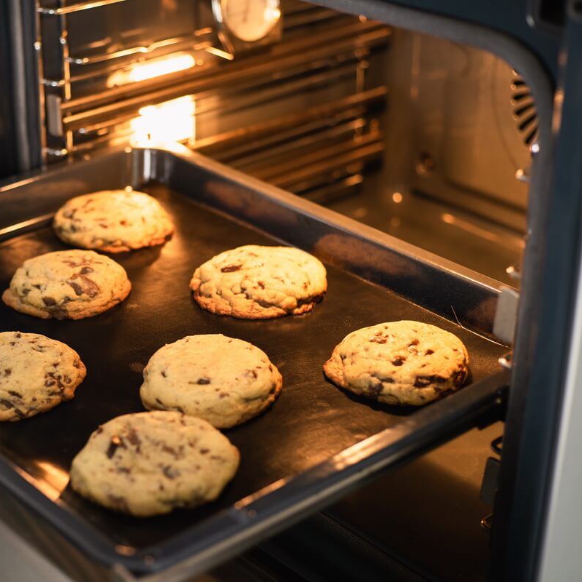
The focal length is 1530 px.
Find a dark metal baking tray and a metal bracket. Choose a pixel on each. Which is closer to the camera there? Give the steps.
Dark metal baking tray: pixel (145, 321), depth ≈ 106.5 cm
Metal bracket: pixel (506, 314), depth ≈ 87.7 cm
Depths: 87.7 < 106.5
Closer to the camera: metal bracket
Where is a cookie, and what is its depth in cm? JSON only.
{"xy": [154, 463], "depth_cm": 88.6}
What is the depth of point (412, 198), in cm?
136.2
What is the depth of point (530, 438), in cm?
84.7
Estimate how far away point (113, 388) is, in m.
0.997
